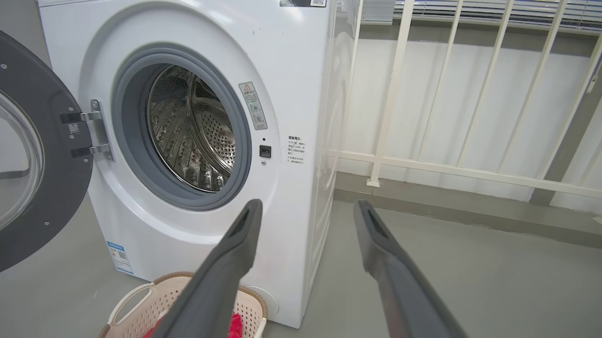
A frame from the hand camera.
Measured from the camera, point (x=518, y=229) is 0.988 m away.
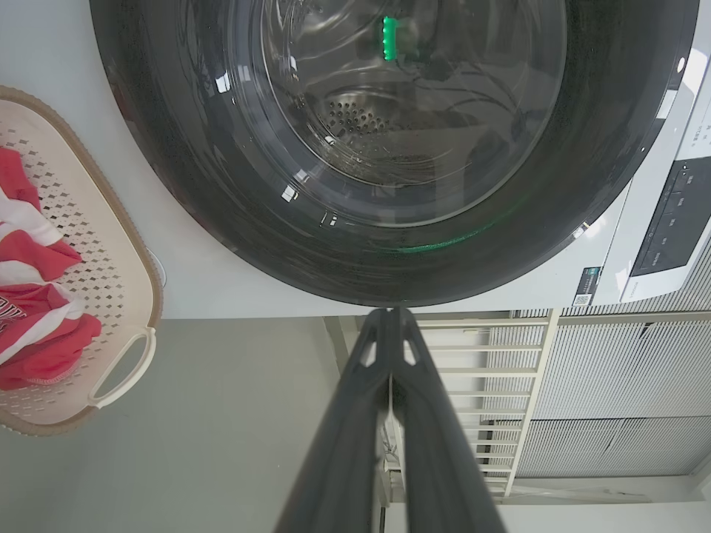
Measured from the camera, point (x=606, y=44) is 0.253 m away.
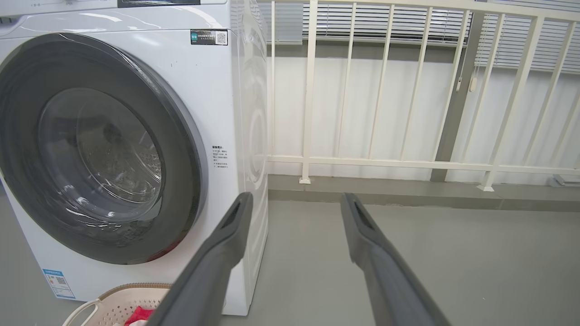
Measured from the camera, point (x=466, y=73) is 1.167 m away.
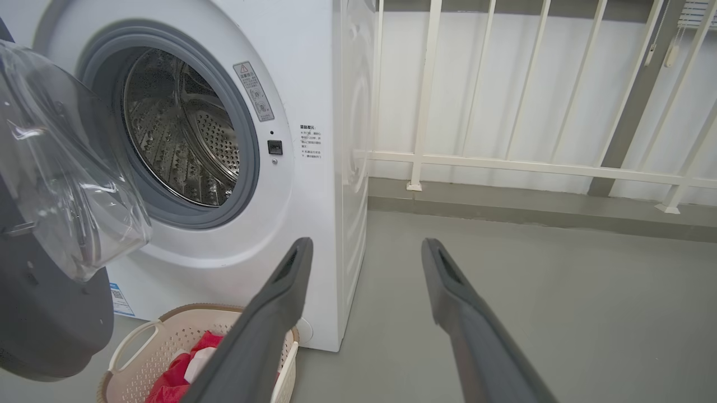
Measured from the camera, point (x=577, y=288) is 0.773 m away.
